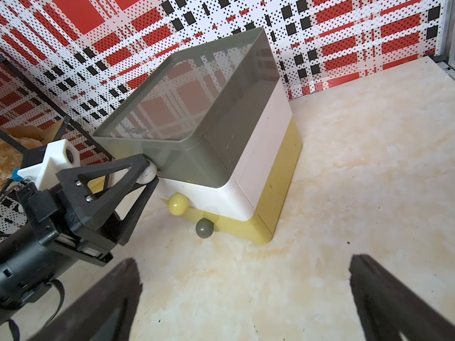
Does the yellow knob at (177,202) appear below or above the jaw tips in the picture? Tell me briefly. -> In the picture, the yellow knob at (177,202) is above the jaw tips.
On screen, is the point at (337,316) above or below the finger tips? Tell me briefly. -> In the photo, the point at (337,316) is below the finger tips.
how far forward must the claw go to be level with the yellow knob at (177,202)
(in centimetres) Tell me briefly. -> Around 18.1 centimeters to go.
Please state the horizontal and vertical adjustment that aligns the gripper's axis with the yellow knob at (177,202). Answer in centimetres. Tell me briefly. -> Move the gripper 9.1 centimeters left and 11.3 centimeters down.
